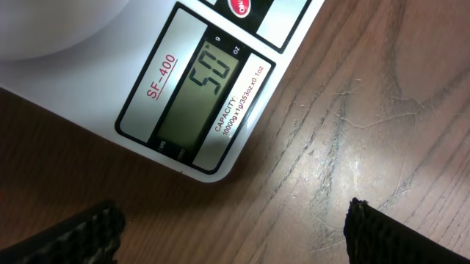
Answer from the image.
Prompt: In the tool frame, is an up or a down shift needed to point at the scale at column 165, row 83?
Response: Up

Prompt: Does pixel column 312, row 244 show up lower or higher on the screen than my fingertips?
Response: Lower

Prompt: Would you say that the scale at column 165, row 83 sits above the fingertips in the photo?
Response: Yes

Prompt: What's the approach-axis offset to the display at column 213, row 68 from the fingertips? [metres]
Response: 0.052 m

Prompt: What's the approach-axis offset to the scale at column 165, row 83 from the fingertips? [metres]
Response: 0.045 m

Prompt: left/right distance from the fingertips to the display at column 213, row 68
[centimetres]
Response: Left: 1.1 cm

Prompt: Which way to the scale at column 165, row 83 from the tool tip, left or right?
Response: Left

